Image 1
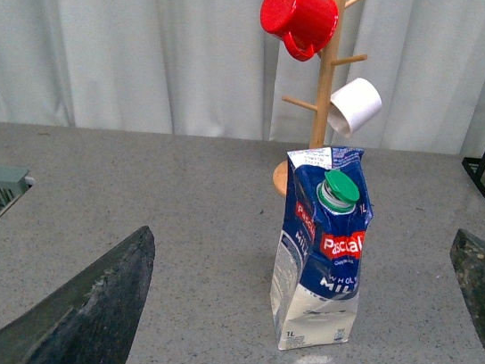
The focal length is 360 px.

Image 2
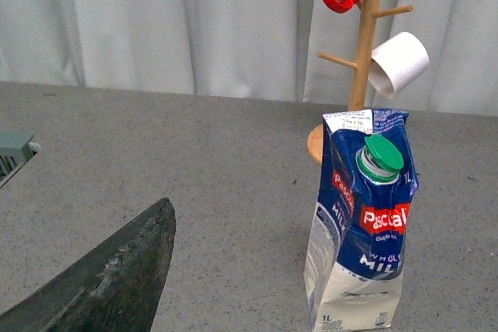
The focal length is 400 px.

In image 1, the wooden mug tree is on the right.
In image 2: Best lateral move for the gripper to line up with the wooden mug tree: right.
